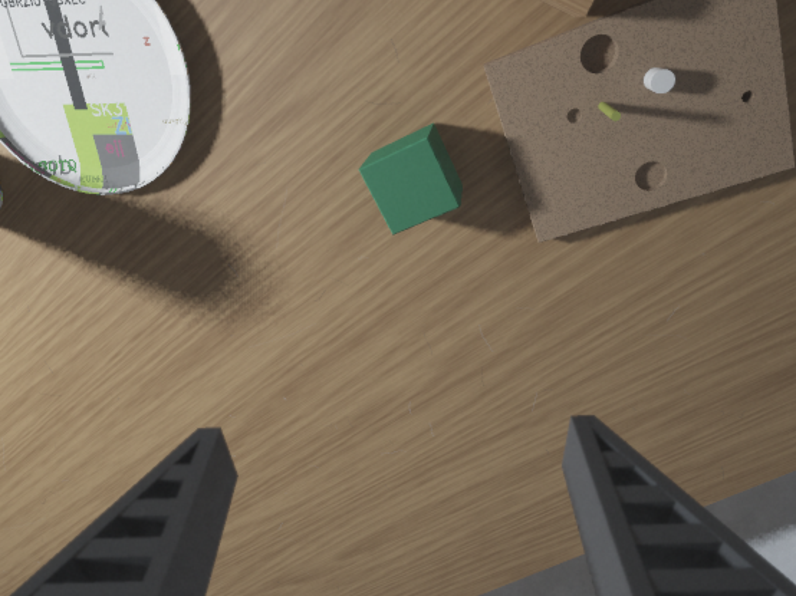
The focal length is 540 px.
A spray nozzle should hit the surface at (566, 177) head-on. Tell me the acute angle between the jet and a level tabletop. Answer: 90°
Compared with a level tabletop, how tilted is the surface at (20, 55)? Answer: 0°
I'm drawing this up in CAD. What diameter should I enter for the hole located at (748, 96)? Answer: 0.6 cm
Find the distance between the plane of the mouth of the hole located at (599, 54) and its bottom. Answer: 0.8 cm
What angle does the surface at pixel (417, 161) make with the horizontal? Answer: 0°
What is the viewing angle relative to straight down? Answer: 29°
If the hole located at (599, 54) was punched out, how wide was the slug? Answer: 1.9 cm
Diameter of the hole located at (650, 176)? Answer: 1.7 cm
